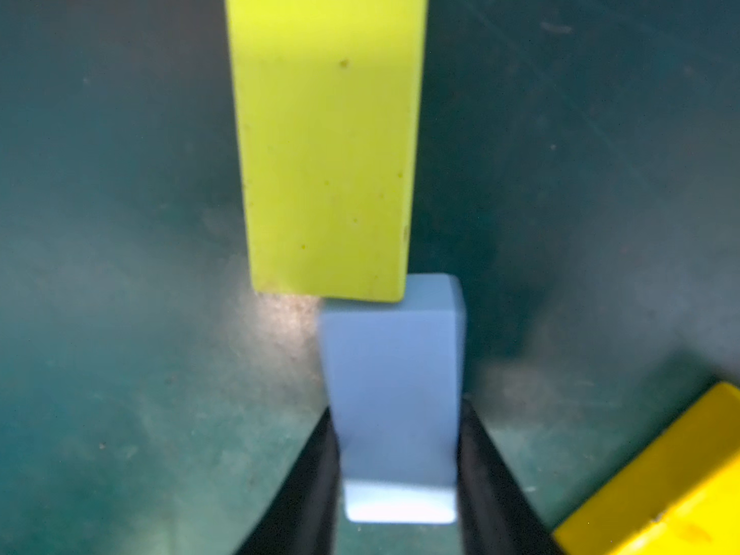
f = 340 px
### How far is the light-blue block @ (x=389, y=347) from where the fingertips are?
4.0 centimetres

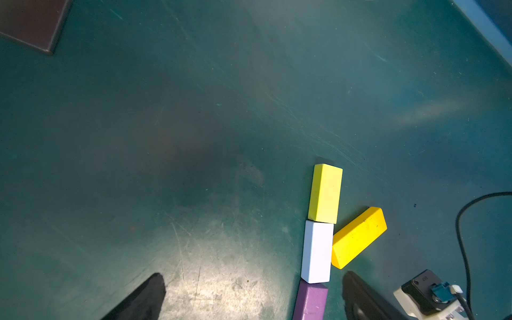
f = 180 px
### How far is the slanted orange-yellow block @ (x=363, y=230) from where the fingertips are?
18.5 centimetres

